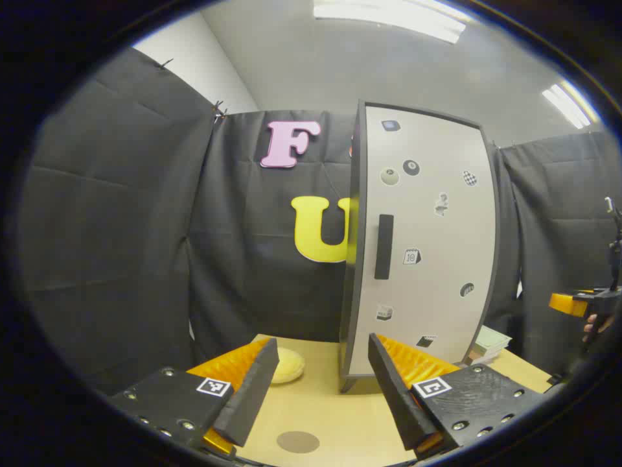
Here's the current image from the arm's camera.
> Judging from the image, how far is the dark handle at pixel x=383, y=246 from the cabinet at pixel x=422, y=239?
9.7 cm
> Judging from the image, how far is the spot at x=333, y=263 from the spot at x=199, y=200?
74.3 cm
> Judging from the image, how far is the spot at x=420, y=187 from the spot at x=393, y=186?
6.8 cm
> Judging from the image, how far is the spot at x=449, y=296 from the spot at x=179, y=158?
121.1 cm
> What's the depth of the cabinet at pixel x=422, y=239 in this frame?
42.6 cm
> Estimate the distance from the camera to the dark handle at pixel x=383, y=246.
43.0 cm
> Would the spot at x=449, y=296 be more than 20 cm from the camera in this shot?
yes
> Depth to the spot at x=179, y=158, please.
78.9 cm
